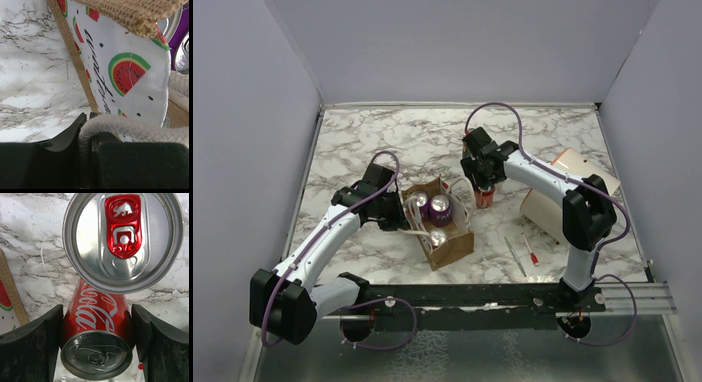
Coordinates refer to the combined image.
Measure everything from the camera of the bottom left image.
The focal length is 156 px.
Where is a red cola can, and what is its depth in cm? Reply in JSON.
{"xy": [96, 323], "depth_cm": 10.7}
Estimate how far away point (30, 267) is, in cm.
20.2
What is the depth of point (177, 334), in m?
0.08
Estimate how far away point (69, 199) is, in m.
0.17
